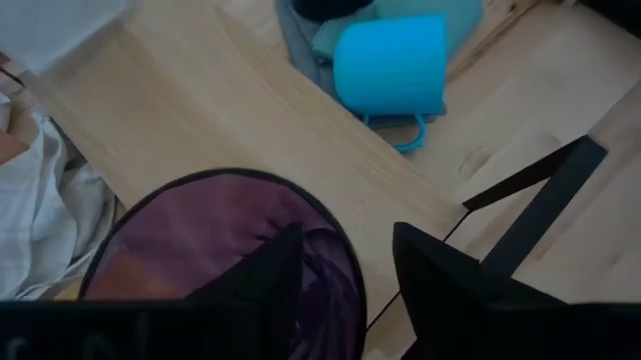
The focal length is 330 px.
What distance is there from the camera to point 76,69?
0.325 m

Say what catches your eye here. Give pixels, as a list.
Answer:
- purple tumbler [219, 261]

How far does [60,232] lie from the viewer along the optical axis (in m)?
0.279

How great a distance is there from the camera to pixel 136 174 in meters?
0.289

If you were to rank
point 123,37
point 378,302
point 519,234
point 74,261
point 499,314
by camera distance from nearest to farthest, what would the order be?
1. point 499,314
2. point 519,234
3. point 378,302
4. point 74,261
5. point 123,37

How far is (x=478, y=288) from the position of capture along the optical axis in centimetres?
6.3

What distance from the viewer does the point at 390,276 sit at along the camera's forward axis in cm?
25.5

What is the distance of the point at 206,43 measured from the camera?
1.083 ft

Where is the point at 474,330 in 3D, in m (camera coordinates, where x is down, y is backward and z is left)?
(0.027, -0.060, -0.028)

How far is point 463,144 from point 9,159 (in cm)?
44.3

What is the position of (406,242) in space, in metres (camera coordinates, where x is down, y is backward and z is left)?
(0.016, -0.090, -0.023)

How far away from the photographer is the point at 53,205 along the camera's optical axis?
0.889 feet

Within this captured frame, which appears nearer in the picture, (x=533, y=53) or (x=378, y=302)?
(x=378, y=302)

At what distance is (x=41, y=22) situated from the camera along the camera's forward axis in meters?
0.280

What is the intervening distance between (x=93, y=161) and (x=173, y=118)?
8.1 centimetres

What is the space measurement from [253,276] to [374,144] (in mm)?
236

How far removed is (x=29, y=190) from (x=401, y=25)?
0.352m

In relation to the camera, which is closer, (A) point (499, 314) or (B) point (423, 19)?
(A) point (499, 314)
